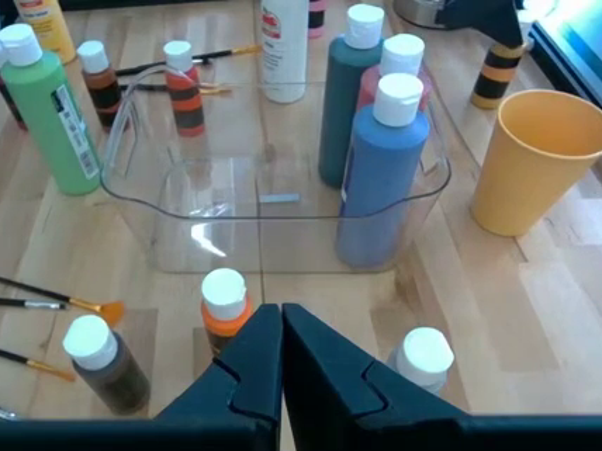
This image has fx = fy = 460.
(1) which is wider irl, the white cap at x=89, y=342 or the orange cup?
Solution: The orange cup
(2) For a robot that picked up the orange cup, which way would it carry it to reach the white cap at x=89, y=342, left or right in the frame?
Solution: Left
(3) To end up at the yellow bottle, does the orange cup have to move farther from the camera or closer to it?
Solution: Farther
(4) Relative to the white cap at x=89, y=342, is the yellow bottle closer to or farther from the camera?
Solution: Farther
(5) If the robot picked up the white cap at x=89, y=342 and carried it over to the yellow bottle, would it move up or down in the image?
Solution: Up
